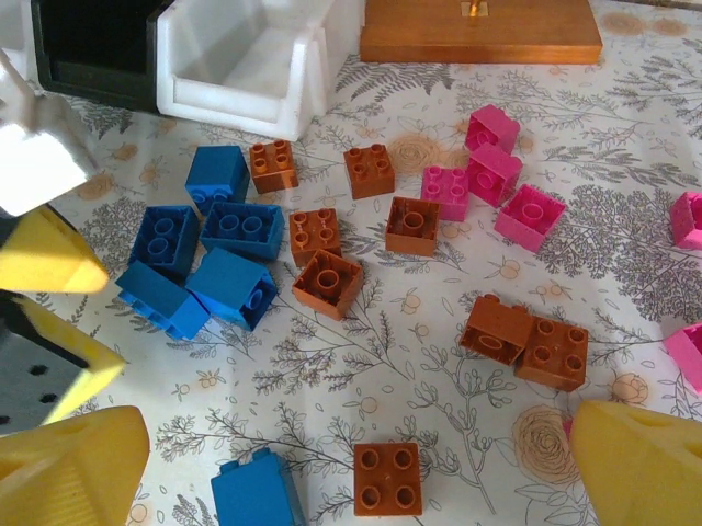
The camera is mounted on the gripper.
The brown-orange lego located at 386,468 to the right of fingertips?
yep

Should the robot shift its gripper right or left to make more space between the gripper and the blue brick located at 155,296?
right

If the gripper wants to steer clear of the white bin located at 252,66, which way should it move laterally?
right

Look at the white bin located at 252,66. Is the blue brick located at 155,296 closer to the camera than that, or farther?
closer

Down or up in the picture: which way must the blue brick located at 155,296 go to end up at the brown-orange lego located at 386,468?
down

